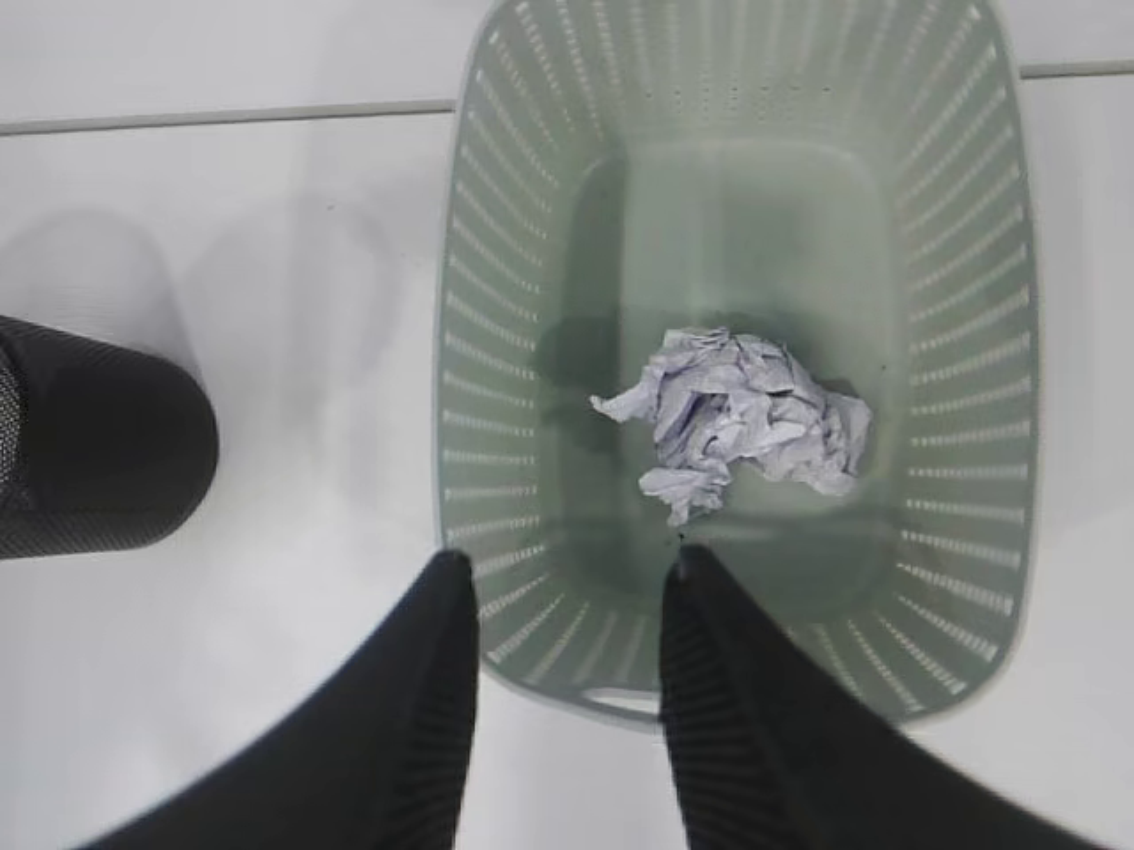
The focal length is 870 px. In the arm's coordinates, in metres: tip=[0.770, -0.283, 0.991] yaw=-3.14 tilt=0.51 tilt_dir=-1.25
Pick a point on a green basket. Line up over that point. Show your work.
Green basket: at (534, 355)
Going straight down, the gripper lands at: (645, 489)
Gap right in the image ≈ -0.040 m
Gap up in the image ≈ 0.049 m
Image right, in the arm's axes = (cos(yaw), sin(yaw)) = (cos(-3.14), sin(-3.14)) = (-1.000, -0.002)
Image up, in the arm's axes = (-sin(yaw), cos(yaw)) = (0.002, -1.000)
Move = gap right * image right + gap up * image up = -0.040 * (-1.000, -0.002) + 0.049 * (0.002, -1.000) = (0.040, -0.049) m
Goal = tip + move = (0.770, -0.283) + (0.040, -0.049) = (0.810, -0.332) m
Length of the move = sqrt(0.040^2 + (-0.049)^2) = 0.063 m
Lined up before the move (within 0.02 m)? 0.063 >= 0.02, so no
